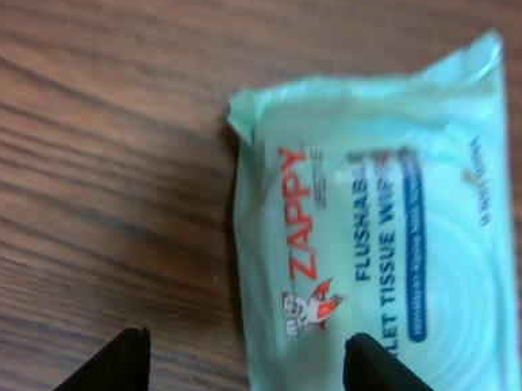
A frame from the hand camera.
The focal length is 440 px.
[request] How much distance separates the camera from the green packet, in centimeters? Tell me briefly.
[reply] The depth at the green packet is 10.5 centimetres.
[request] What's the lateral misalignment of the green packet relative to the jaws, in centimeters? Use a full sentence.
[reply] The lateral shift required before the jaws line up with the green packet is 2.9 centimetres right.
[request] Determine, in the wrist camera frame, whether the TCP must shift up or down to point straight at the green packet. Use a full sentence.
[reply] Seen from the hand camera, aiming at the green packet calls for a shift up.
